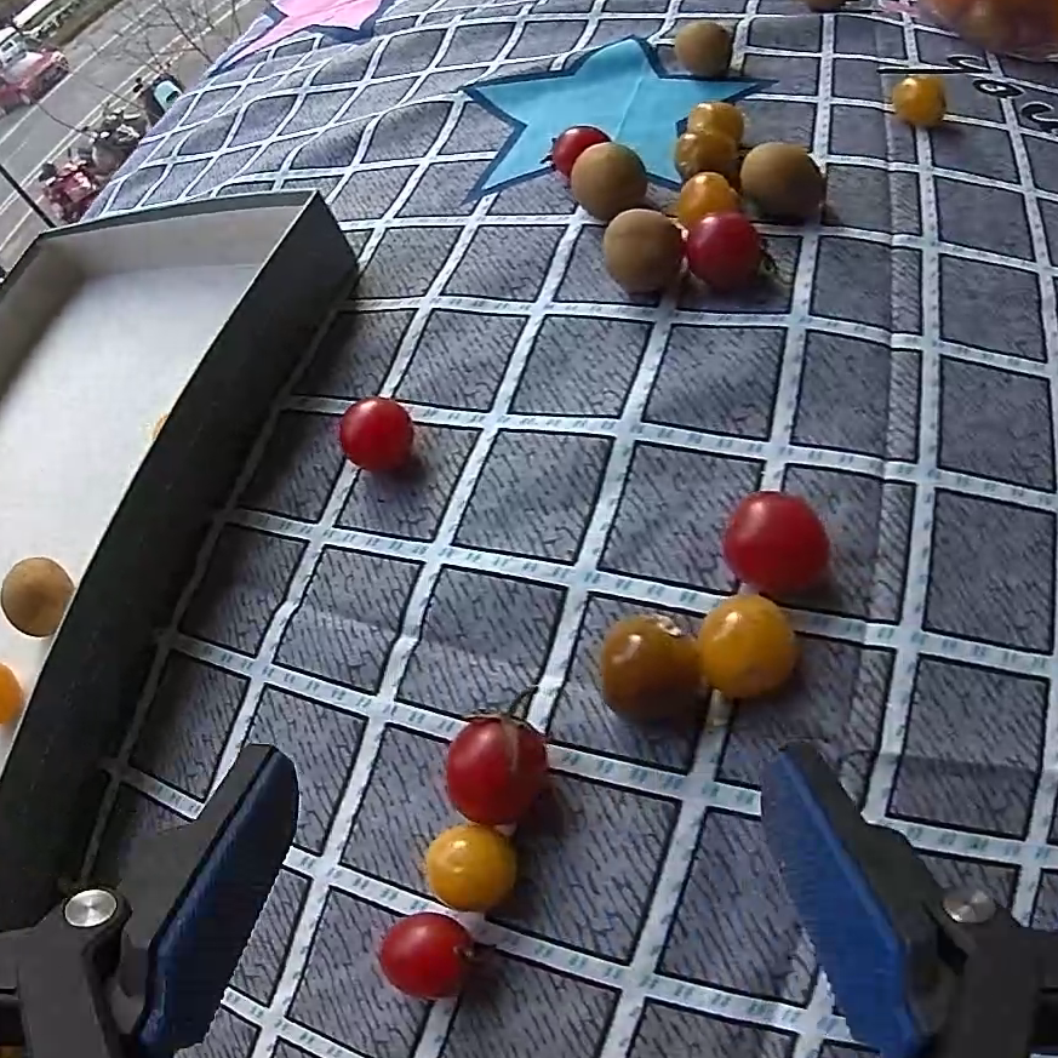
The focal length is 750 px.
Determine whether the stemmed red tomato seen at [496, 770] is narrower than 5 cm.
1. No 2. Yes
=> 2
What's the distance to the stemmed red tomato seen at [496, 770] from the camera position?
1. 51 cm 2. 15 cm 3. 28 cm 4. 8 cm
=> 2
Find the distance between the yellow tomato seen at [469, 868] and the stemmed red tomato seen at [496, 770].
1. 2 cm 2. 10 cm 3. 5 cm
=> 1
